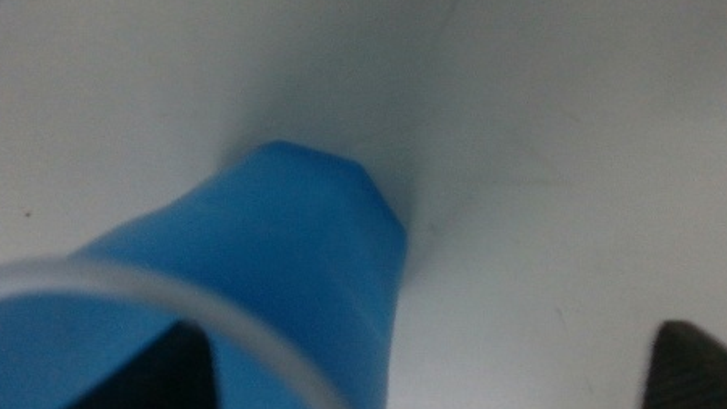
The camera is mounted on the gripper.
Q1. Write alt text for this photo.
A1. Blurry close-up of a blue, cup-like object with a pale rim against a greyish-white surface, with dark gripper tips at the edges.

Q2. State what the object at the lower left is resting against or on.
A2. It appears to be resting on a pale, greyish-white surface.

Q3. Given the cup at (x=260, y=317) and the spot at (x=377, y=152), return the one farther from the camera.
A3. the spot at (x=377, y=152)

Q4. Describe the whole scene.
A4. A blue object with a pale, curved rim, which looks like a cup, fills much of the lower left of a blurry close-up. Behind it is a plain greyish-white surface with a few faint marks and a soft shadow. Two dark, out-of-focus shapes, probably the gripper's fingertips, show at the bottom and right edges.

